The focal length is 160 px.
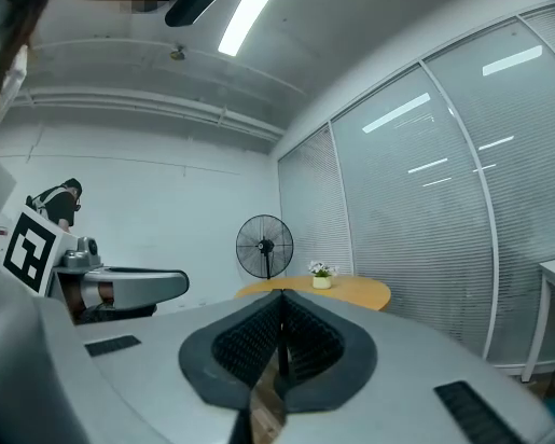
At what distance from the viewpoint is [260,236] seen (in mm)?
2046

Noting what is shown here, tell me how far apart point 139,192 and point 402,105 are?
286.5 cm

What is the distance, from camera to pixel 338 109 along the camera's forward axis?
1471 mm

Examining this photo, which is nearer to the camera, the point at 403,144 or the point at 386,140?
the point at 403,144

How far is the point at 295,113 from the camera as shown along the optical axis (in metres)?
2.106

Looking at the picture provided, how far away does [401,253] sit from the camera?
103.6 cm

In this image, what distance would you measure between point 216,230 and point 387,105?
91.03 inches

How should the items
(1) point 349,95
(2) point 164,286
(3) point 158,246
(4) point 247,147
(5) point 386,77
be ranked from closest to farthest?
(2) point 164,286 → (5) point 386,77 → (1) point 349,95 → (3) point 158,246 → (4) point 247,147

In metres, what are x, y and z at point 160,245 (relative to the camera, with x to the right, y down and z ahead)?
(-1.378, 0.289, 1.688)

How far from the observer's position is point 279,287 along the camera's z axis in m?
1.154

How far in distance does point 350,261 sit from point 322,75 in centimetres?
229.1

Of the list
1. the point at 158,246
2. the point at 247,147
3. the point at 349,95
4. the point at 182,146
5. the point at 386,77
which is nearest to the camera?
the point at 386,77

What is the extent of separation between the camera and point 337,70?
142.5 centimetres

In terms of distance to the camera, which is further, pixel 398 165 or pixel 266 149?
pixel 266 149

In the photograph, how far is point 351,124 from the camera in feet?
4.500

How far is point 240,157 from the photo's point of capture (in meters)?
2.414

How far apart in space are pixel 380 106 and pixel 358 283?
1.512 m

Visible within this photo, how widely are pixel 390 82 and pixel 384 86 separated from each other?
7.3 centimetres

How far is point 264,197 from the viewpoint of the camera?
248.5 centimetres

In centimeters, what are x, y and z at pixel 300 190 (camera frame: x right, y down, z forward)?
(28.8, -40.4, 202.8)

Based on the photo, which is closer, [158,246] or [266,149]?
[158,246]

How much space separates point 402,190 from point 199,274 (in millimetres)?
2250

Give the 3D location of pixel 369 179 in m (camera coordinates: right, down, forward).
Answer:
(0.792, -0.361, 1.262)
